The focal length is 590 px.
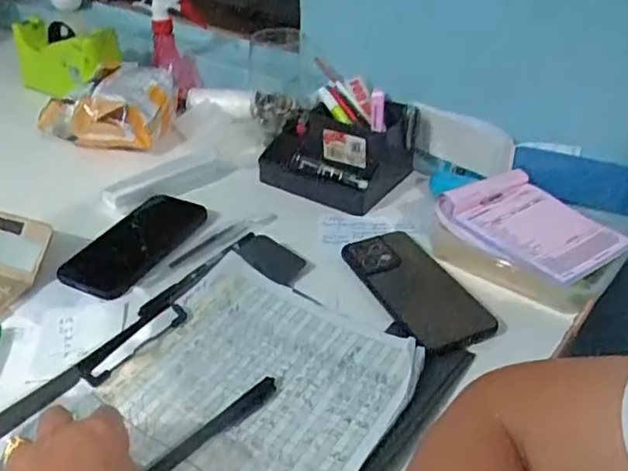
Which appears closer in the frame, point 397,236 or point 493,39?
point 397,236

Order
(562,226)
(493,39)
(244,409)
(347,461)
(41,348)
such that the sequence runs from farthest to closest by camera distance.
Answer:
1. (493,39)
2. (562,226)
3. (41,348)
4. (244,409)
5. (347,461)

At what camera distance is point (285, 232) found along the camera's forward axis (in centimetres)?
62.5

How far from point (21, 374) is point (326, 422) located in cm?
25.1

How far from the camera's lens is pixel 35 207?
1.13 meters

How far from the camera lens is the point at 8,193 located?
1107mm

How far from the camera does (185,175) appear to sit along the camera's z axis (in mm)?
702

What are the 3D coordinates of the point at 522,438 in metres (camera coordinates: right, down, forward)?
(0.121, 0.118, 0.343)

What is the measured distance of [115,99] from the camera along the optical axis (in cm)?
73.9

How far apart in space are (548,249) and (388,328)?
0.16 metres

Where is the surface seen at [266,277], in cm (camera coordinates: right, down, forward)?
(-4.4, 3.9, 54.9)

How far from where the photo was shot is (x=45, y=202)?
1.12m

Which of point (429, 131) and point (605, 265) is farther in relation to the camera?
point (429, 131)

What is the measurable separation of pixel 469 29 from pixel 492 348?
509 mm

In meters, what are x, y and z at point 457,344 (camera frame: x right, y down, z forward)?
(0.118, 0.090, 0.485)

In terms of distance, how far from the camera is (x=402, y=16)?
0.66 meters

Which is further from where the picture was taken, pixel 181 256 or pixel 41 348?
pixel 181 256

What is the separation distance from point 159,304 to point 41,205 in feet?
2.39

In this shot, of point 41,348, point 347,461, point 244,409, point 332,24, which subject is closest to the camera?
point 347,461

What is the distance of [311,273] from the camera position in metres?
0.57

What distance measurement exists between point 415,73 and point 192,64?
33.3cm

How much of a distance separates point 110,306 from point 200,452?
19.0 cm

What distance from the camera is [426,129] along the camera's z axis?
0.67m
